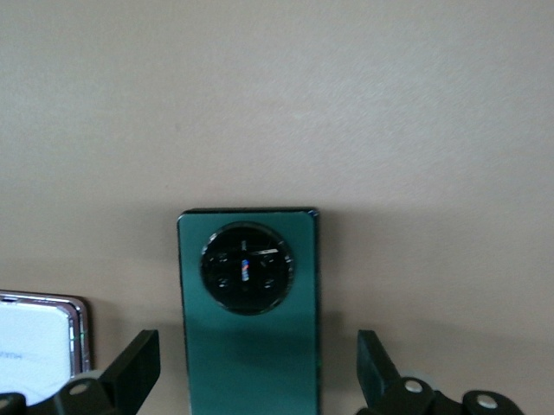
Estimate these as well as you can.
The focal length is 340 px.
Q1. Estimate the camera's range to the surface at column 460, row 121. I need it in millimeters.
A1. 158

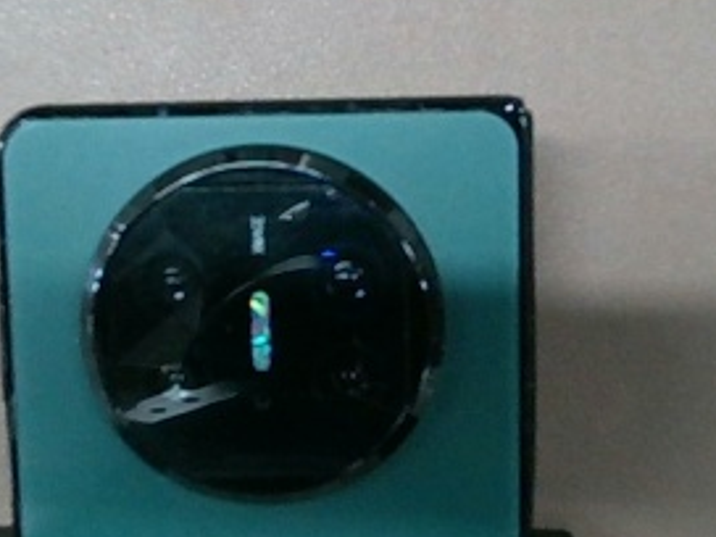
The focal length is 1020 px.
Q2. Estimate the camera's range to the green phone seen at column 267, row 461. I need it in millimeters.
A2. 130

